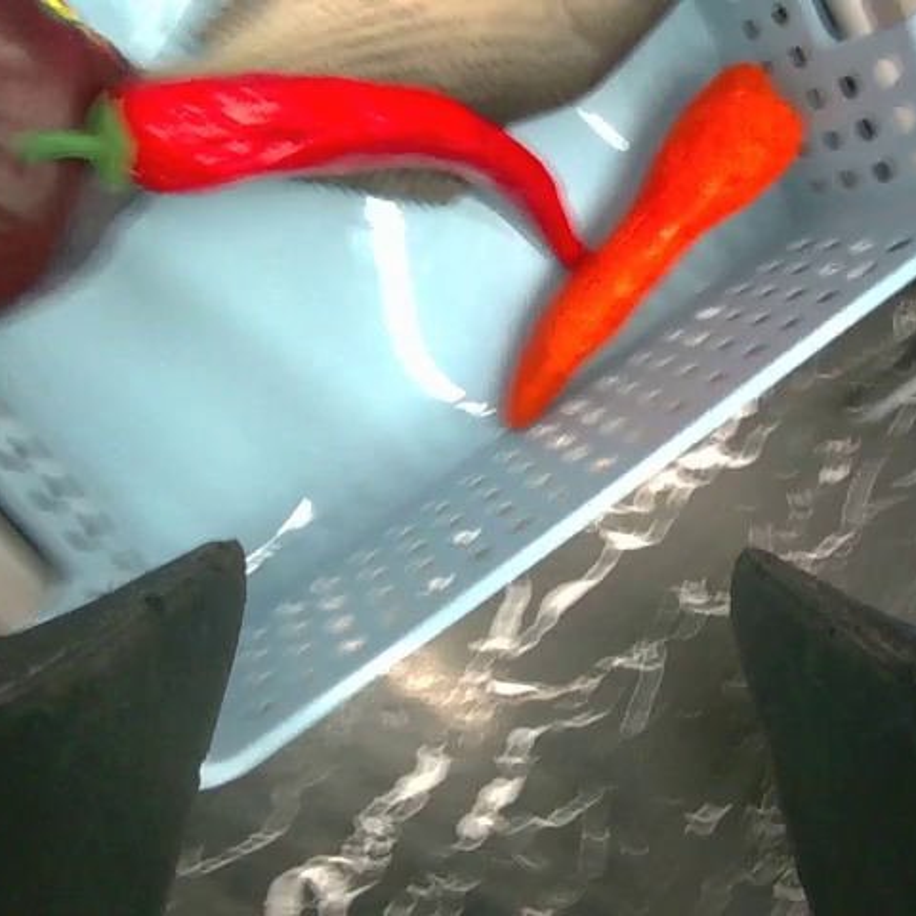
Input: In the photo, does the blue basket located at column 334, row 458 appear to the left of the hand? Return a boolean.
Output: true
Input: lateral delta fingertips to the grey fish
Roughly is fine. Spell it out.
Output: left twelve millimetres
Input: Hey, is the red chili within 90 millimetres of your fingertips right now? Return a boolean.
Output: false
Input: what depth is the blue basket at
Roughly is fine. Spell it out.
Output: two hundred seventy-eight millimetres
